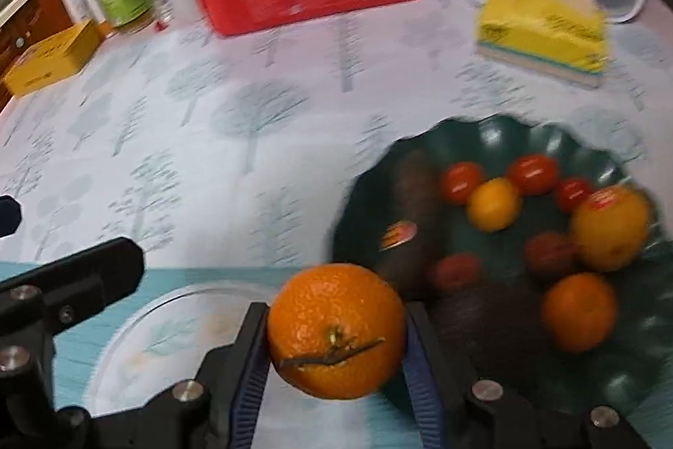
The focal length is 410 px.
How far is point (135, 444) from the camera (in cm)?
5.7
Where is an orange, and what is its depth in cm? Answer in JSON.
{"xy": [335, 309], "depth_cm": 9.7}
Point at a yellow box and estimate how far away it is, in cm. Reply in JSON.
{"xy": [52, 60], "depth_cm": 50.0}
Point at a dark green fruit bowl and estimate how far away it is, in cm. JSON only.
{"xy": [616, 375], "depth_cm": 17.7}
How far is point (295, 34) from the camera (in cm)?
45.2
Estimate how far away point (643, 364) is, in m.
0.172
